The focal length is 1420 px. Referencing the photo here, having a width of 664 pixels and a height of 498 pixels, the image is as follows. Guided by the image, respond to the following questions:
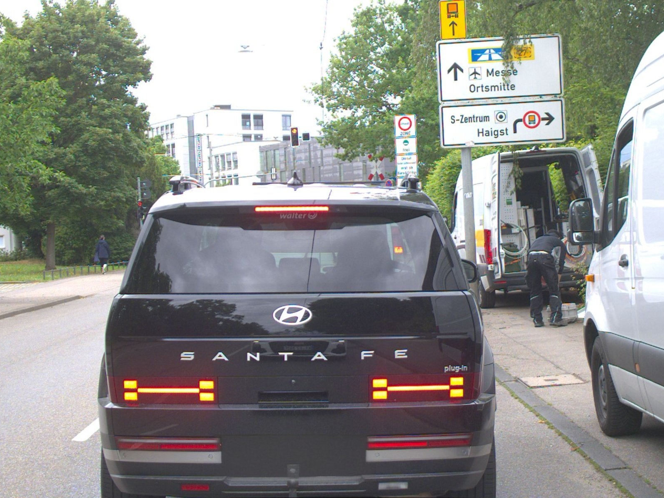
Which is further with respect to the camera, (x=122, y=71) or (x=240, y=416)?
(x=122, y=71)

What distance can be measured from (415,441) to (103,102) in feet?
189

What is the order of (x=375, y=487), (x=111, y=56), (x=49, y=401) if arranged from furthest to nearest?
(x=111, y=56)
(x=49, y=401)
(x=375, y=487)

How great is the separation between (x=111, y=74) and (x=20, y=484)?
52517 millimetres

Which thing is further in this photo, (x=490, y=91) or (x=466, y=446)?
(x=490, y=91)

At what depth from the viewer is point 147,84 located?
195ft

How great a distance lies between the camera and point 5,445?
1001 centimetres

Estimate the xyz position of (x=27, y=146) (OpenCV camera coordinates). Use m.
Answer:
(-7.64, -2.55, 35.74)

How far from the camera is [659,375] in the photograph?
8.05 meters

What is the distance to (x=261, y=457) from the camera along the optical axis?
6.06 m

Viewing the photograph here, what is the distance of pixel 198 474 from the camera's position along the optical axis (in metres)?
6.04

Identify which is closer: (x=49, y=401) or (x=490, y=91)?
(x=49, y=401)

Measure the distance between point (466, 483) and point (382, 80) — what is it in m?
60.9

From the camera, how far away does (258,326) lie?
6.03 meters

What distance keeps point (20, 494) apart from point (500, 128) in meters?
15.7

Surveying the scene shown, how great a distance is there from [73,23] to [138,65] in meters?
3.19

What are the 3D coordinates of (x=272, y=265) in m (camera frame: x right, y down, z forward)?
(-0.34, 0.09, 8.00)

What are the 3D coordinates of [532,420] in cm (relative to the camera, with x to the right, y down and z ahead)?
(157, 133, 1113)

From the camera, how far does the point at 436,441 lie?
6.03 meters

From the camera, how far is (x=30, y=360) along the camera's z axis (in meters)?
17.6

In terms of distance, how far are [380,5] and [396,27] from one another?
1.38 metres

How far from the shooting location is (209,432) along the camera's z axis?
5.98 meters

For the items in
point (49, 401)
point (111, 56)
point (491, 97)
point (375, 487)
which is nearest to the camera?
point (375, 487)
